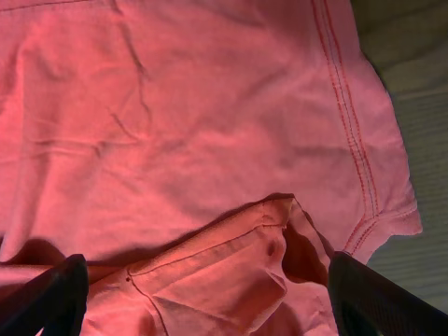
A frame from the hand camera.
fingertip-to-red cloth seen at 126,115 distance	14.3 centimetres.
